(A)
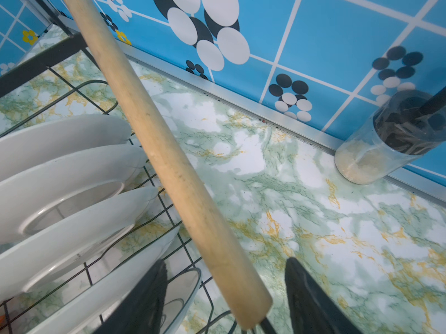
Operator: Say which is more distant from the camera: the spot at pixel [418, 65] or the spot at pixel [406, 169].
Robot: the spot at pixel [406, 169]
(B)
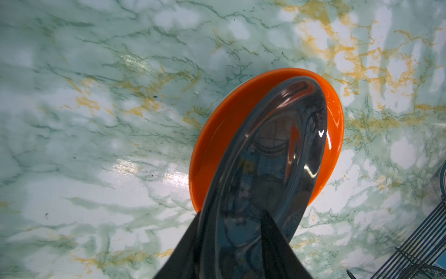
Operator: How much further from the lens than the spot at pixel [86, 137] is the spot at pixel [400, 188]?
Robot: 167 mm
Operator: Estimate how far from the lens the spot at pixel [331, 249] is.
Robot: 278 mm
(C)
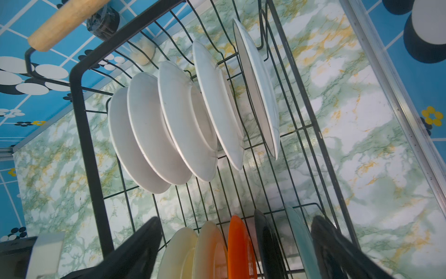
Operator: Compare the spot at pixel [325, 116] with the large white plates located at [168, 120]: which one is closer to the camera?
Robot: the large white plates located at [168, 120]
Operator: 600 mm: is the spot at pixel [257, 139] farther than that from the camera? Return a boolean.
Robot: false
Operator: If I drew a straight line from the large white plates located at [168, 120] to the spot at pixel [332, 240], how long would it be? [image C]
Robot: 153 mm
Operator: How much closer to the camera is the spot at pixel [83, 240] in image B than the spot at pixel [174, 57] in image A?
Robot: 211 mm
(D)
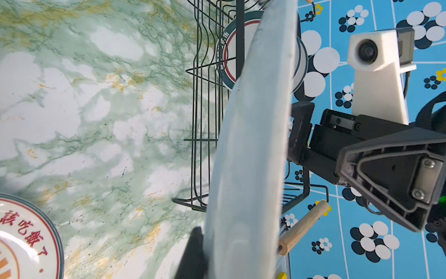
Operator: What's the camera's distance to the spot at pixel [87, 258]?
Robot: 311 mm
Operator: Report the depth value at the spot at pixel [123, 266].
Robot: 355 mm
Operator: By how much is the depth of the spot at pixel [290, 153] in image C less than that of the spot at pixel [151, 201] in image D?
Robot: 106 mm
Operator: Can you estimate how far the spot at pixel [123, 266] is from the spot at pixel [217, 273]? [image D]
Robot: 344 mm
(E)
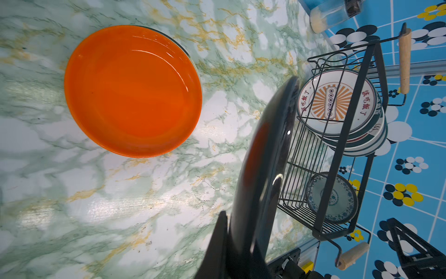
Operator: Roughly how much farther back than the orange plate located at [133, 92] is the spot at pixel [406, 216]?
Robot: 367 mm
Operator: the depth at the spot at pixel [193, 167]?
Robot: 291 mm
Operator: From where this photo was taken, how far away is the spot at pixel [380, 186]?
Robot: 645 mm
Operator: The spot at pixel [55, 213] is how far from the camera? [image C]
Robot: 466 mm
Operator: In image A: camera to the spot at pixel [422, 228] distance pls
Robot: 258 mm
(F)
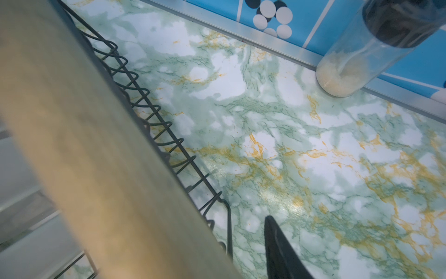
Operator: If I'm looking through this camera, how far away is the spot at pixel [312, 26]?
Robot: 231 mm
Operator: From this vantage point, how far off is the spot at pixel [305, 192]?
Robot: 215 mm
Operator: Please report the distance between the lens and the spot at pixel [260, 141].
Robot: 223 mm
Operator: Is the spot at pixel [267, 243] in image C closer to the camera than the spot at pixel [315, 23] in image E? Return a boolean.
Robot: true
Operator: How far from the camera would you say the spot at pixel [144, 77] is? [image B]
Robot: 113 mm
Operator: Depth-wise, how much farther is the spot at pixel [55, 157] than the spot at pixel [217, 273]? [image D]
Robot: 203 mm
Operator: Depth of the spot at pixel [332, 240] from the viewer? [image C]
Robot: 71 mm
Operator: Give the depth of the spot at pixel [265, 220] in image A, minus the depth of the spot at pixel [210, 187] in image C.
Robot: -53 mm
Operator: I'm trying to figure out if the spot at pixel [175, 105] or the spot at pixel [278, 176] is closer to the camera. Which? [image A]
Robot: the spot at pixel [278, 176]
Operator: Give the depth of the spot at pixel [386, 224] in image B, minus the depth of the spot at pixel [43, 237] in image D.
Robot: 55 mm
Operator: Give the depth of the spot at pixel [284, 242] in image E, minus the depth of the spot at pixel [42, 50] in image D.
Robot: 303 mm
